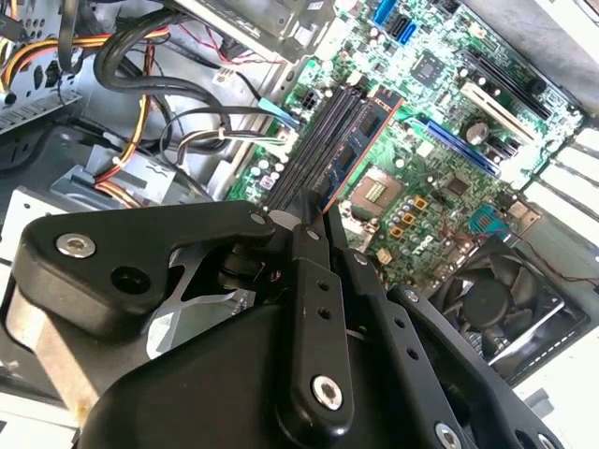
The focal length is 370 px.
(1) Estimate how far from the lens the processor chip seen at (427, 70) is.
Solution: 30.3 centimetres
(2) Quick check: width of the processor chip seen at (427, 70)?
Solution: 2.3 centimetres
